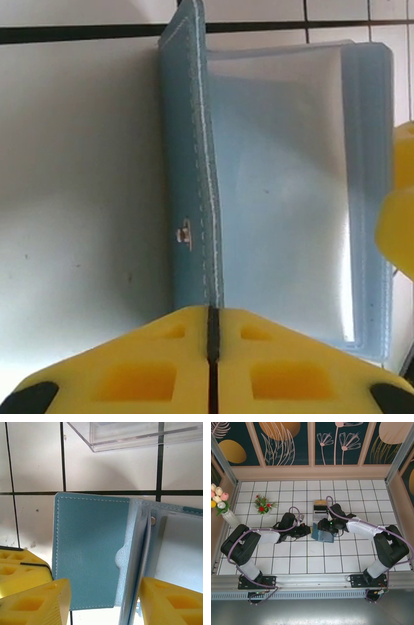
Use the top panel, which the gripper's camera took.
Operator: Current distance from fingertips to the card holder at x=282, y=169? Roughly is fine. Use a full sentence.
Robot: Measured at the fingertips, my distance to the card holder at x=282, y=169 is 57 millimeters.
